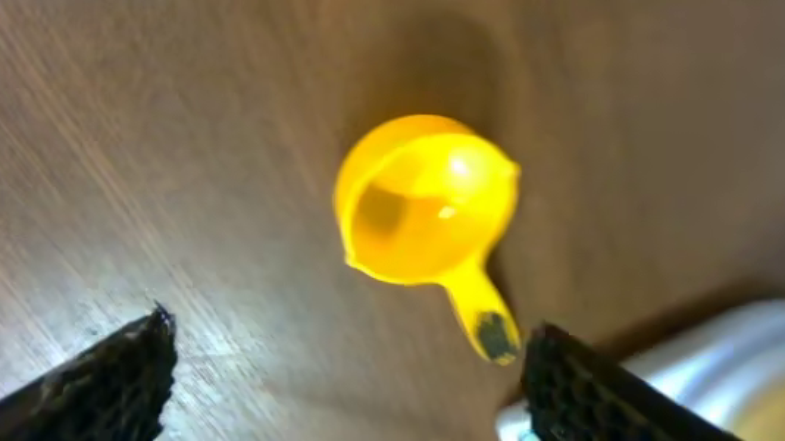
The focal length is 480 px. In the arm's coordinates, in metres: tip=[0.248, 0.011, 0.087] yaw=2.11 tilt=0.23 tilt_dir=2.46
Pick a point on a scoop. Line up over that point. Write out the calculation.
Scoop: pixel (429, 199)
Going straight down, the gripper lands at: (300, 167)
Error right in the image ~ 0.054 m
Error up in the image ~ -0.016 m
Image right, in the arm's axes = (cos(yaw), sin(yaw)) = (cos(2.11), sin(2.11)) = (-0.513, 0.858)
Image up, in the arm's axes = (-sin(yaw), cos(yaw)) = (-0.858, -0.513)
Move = error right * image right + error up * image up = 0.054 * (-0.513, 0.858) + (-0.016) * (-0.858, -0.513) = (-0.014, 0.055) m
New position = tip + move = (0.248, 0.011) + (-0.014, 0.055) = (0.234, 0.066) m
Length of the move = sqrt((-0.014)**2 + 0.055**2) = 0.057 m
Lined up already (within 0.02 m)? 0.057 >= 0.02, so no
